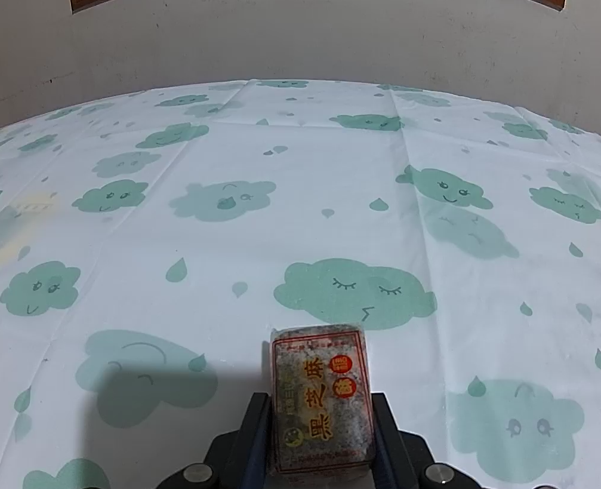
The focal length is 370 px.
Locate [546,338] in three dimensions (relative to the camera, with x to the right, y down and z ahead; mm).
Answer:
(115, 39, 139)

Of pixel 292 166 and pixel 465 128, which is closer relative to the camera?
pixel 292 166

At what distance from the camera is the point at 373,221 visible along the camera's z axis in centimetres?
20.3

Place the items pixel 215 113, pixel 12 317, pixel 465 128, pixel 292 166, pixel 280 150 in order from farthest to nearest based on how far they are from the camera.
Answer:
pixel 215 113 > pixel 465 128 > pixel 280 150 > pixel 292 166 > pixel 12 317

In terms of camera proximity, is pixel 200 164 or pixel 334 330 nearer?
pixel 334 330

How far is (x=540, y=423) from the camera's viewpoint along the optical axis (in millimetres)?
108

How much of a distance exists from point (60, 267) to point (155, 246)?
65 mm

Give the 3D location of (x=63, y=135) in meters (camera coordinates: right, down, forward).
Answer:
(-0.291, -0.147, 0.374)

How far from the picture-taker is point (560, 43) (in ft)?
2.57

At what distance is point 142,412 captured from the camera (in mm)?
120

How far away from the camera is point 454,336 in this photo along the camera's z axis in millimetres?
143

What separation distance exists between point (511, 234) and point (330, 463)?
0.576ft

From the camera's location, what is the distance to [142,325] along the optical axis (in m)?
0.15

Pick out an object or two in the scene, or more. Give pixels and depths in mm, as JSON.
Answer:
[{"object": "grey sesame bar", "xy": [320, 396], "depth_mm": 99}]

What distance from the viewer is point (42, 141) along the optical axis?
37.5 centimetres

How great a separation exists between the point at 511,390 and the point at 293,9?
3.551 ft

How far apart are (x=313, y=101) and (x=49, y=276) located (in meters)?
0.29

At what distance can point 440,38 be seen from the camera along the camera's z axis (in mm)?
884
